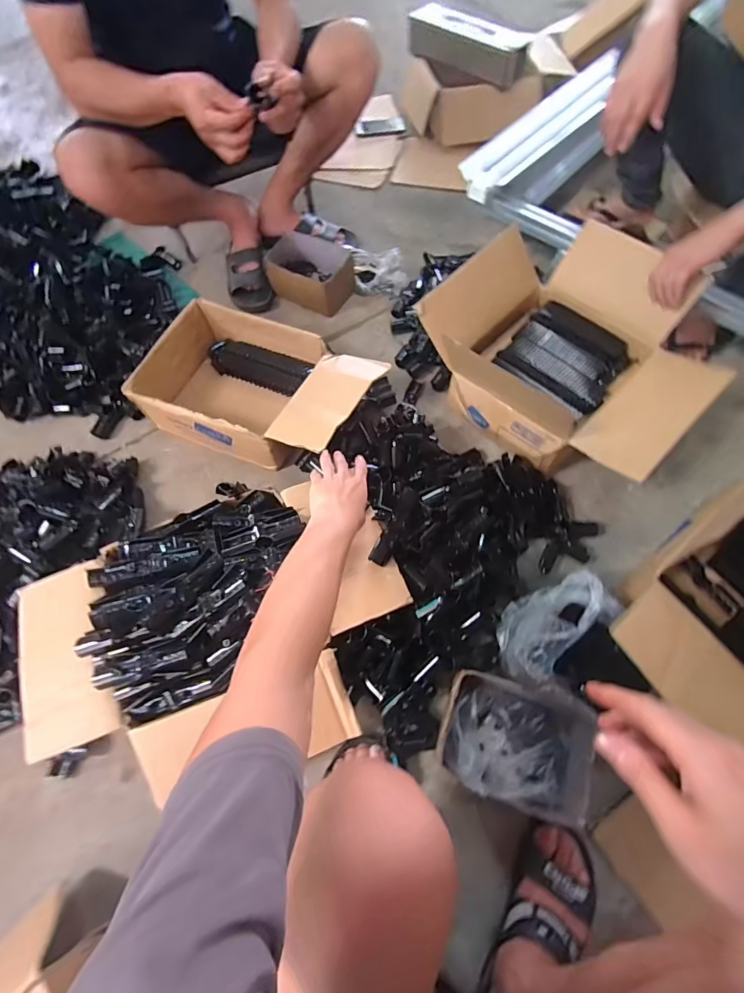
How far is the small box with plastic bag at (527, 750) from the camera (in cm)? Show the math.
Edge pixels: (440, 726), (593, 765)
True span ~ 24.0 cm
Span in pixels = sqrt((593 - 440)**2 + (765 - 726)**2) = 158 px
Focal length ~ 430 px
Depth = focal length * true span / span in pixels = 430 * 24.0 / 158 = 65.3 cm
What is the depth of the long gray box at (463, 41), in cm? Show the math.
Edge pixels: (408, 27), (526, 65)
True span ~ 36.9 cm
Span in pixels = sqrt((526 - 408)**2 + (65 - 27)**2) = 124 px
Depth = focal length * true span / span in pixels = 430 * 36.9 / 124 = 128.0 cm
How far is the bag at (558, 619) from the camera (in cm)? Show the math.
Edge pixels: (503, 668), (599, 578)
True span ~ 21.4 cm
Span in pixels = sqrt((599 - 503)**2 + (668 - 578)**2) = 132 px
Depth = focal length * true span / span in pixels = 430 * 21.4 / 132 = 69.7 cm
